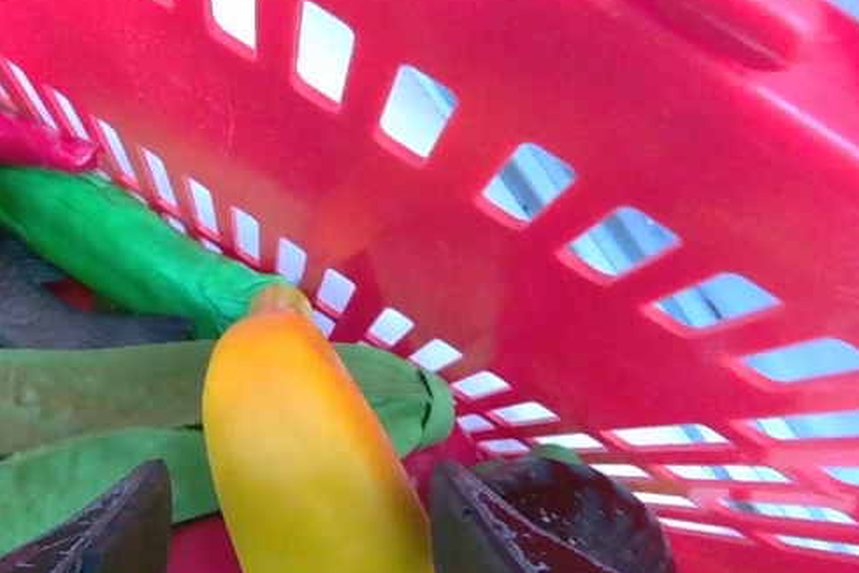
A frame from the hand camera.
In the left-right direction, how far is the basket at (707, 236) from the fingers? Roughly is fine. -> 5 centimeters to the right
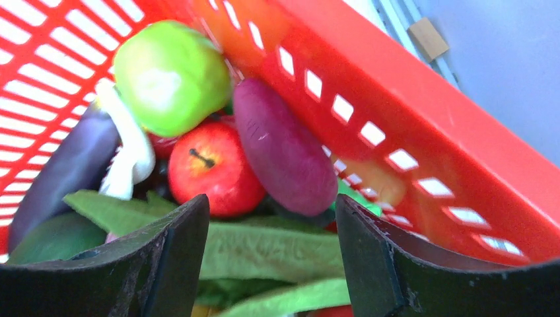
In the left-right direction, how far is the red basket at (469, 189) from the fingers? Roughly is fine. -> 6 centimeters to the right
